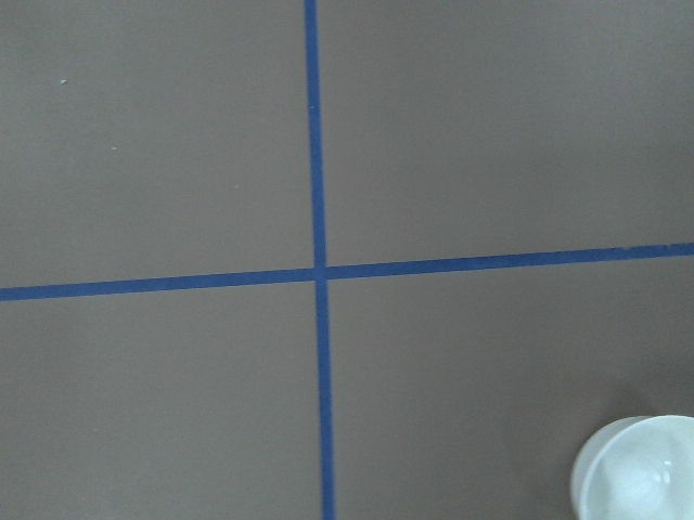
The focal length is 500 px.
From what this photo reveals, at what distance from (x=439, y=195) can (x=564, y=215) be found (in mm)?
98

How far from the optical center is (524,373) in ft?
1.263

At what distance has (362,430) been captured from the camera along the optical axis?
385 millimetres

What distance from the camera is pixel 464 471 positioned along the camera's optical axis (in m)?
0.381

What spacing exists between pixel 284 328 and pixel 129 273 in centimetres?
13.0

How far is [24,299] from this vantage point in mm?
397

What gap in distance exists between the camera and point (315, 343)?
39.0 centimetres

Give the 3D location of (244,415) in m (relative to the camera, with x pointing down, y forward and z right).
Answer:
(0.117, 0.388, -0.079)

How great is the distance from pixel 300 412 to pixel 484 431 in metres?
0.140

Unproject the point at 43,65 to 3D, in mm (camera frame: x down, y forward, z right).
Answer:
(-161, 409, -247)

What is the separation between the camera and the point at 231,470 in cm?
38.5

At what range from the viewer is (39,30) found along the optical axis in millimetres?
411

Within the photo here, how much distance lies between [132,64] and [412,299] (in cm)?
29.4

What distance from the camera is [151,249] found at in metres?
0.398

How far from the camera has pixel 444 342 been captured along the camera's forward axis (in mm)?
388

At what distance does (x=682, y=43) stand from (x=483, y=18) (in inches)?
6.26

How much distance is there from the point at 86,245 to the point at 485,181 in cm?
31.9

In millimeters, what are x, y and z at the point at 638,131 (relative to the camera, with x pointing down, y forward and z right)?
(-103, 394, 228)
